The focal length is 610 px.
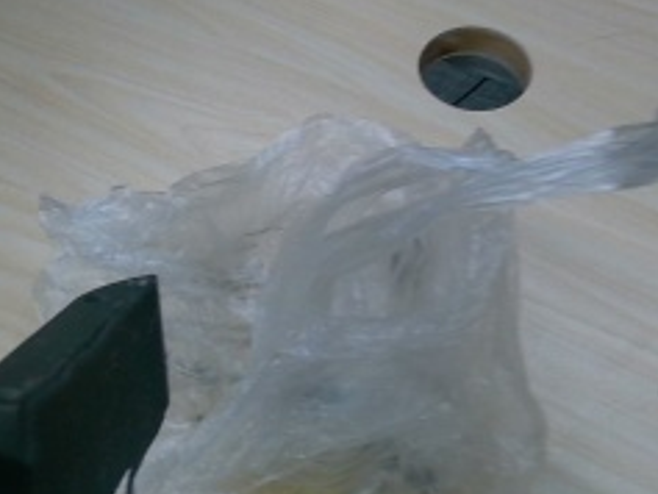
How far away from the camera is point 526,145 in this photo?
0.243 meters

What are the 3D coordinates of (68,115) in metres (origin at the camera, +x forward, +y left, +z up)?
(0.269, 0.113, 0.057)

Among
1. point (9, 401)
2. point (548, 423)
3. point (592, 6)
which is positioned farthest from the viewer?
point (592, 6)

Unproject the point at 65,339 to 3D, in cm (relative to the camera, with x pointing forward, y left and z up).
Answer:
(7.6, 3.2, -1.2)

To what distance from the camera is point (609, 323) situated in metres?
0.206

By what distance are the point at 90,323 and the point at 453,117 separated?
202 mm

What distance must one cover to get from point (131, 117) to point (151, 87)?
1.8cm

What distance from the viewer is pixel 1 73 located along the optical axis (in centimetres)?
28.3

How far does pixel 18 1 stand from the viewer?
305 mm

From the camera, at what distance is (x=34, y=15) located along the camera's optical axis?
0.300 meters

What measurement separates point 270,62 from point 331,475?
0.642 feet

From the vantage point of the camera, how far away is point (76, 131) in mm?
264

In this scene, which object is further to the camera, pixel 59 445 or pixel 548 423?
pixel 548 423

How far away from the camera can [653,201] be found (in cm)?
22.7

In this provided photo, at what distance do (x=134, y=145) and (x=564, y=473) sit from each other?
0.206 meters

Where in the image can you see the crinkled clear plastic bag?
[356, 348]

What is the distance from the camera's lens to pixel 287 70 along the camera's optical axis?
27.2 cm
